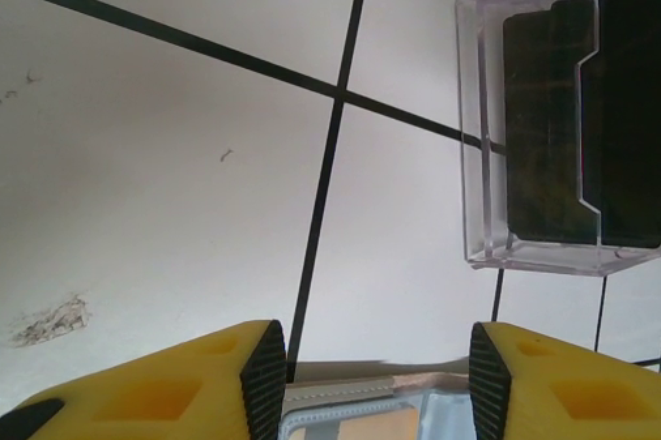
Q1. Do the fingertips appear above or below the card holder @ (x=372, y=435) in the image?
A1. above

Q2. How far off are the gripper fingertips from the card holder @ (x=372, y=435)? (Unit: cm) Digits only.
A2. 9.7

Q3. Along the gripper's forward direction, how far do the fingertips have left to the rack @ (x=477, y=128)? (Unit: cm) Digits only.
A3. 12.1

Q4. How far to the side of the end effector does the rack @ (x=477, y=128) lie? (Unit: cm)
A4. 4.1 to the right

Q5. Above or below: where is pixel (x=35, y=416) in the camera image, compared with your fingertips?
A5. below

